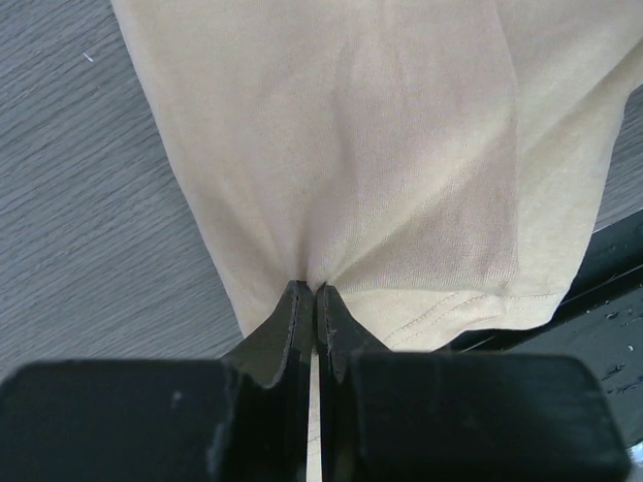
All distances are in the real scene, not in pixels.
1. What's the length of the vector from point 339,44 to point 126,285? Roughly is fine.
140mm
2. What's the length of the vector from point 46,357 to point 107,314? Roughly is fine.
41mm
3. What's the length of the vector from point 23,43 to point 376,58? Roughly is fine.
132mm
